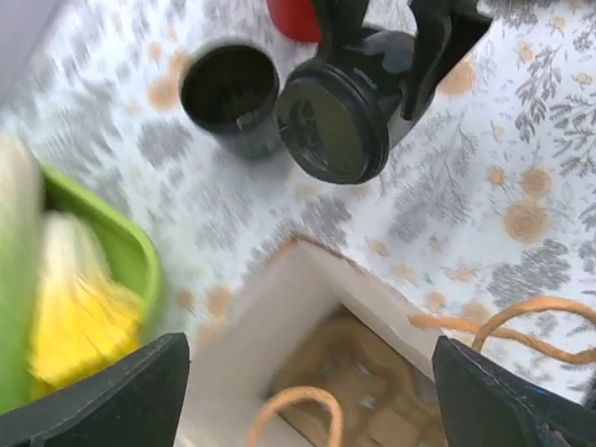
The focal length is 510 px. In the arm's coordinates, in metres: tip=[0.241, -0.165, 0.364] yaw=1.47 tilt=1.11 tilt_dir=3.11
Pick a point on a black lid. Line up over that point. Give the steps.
Black lid: pixel (332, 128)
Spot straight below the gripper: (365, 386)
Gap right in the image ≈ -0.010 m
Gap up in the image ≈ 0.158 m
Image right, in the arm's axes = (cos(yaw), sin(yaw)) = (cos(1.47), sin(1.47)) = (0.101, 0.995)
Image up, in the arm's axes = (-sin(yaw), cos(yaw)) = (-0.995, 0.101)
Move = gap right × image right + gap up × image up = -0.010 × (0.101, 0.995) + 0.158 × (-0.995, 0.101) = (-0.158, 0.006) m
New position = tip + move = (0.241, -0.165) + (-0.158, 0.006) = (0.083, -0.159) m
Distance to move = √((-0.158)² + 0.006²) = 0.158 m
Lined up already (within 0.02 m)? 0.158 ≥ 0.02, so no
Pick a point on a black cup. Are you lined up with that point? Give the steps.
Black cup: pixel (230, 85)
Spot straight below the gripper: (365, 386)
Gap right in the image ≈ -0.126 m
Gap up in the image ≈ 0.289 m
Image right, in the arm's axes = (cos(yaw), sin(yaw)) = (cos(1.47), sin(1.47)) = (0.101, 0.995)
Image up, in the arm's axes = (-sin(yaw), cos(yaw)) = (-0.995, 0.101)
Move = gap right × image right + gap up × image up = -0.126 × (0.101, 0.995) + 0.289 × (-0.995, 0.101) = (-0.300, -0.096) m
New position = tip + move = (0.241, -0.165) + (-0.300, -0.096) = (-0.059, -0.261) m
Distance to move = √((-0.300)² + (-0.096)²) = 0.315 m
Lined up (within 0.02 m)? 0.315 ≥ 0.02, so no
